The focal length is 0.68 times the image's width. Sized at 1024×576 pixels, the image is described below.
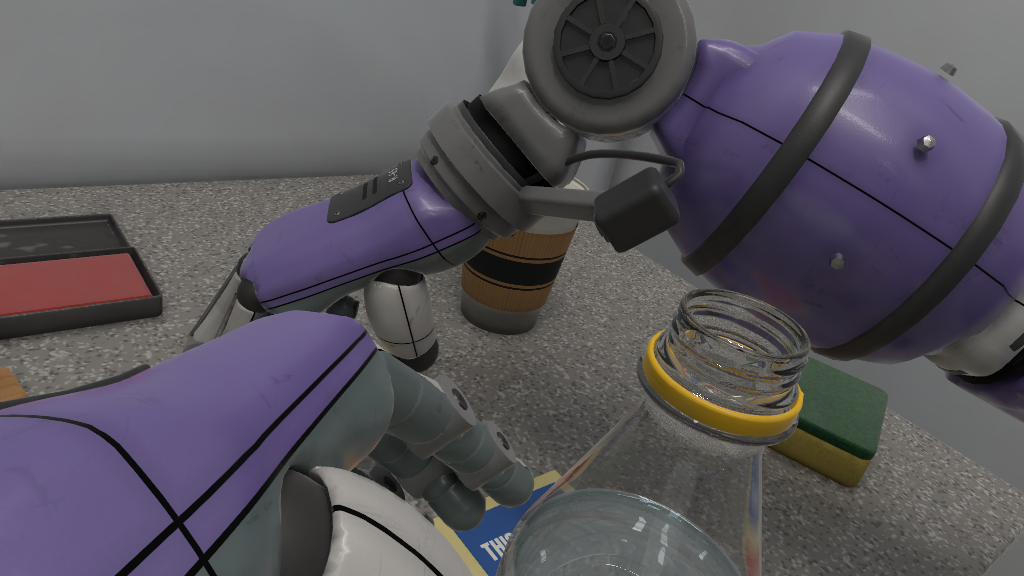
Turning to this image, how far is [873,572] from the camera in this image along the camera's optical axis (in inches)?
15.27

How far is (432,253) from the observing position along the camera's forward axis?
0.294 m

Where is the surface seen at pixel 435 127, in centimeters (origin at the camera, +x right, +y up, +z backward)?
(-3.2, 6.7, -29.2)

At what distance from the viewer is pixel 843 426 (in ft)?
1.486

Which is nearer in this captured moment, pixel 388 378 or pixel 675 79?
pixel 388 378

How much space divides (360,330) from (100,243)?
466 millimetres

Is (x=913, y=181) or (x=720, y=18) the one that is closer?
(x=913, y=181)

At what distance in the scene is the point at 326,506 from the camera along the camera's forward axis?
0.288ft

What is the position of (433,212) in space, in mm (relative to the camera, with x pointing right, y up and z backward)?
(-32, 31, -289)

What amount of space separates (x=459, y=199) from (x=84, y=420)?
22.7 cm

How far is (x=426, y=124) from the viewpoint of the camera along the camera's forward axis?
0.775 meters

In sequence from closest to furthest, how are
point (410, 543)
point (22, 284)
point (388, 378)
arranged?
point (410, 543), point (388, 378), point (22, 284)

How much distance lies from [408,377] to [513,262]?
337mm

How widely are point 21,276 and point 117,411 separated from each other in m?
0.451

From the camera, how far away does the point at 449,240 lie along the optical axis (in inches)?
11.59

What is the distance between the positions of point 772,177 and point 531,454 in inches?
9.14

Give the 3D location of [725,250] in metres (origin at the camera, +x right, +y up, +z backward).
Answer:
(0.080, 0.014, -0.264)

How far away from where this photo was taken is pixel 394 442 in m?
0.193

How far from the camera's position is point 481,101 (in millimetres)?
294

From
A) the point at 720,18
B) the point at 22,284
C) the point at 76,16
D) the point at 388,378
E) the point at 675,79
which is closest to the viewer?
the point at 388,378

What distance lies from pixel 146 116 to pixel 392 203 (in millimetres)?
418

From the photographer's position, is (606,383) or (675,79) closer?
(675,79)

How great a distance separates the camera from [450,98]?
2.551 ft
